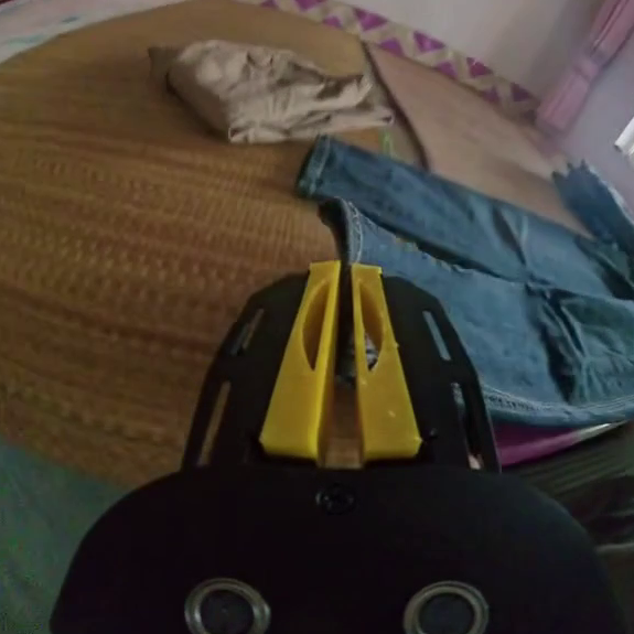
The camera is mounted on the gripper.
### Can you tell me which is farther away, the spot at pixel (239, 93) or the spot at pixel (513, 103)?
The spot at pixel (513, 103), I'd say.

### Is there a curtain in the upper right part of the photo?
Yes, there is a curtain at the upper right.

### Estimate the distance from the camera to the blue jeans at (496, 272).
Estimated at 17.4 inches.

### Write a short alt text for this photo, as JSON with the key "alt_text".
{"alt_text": "A robot gripper reaching toward a pair of jeans on a woven mat, with a crumpled beige garment lying beyond"}

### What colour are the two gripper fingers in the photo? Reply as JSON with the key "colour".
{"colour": "yellow"}

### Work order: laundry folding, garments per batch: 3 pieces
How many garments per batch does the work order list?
3 pieces

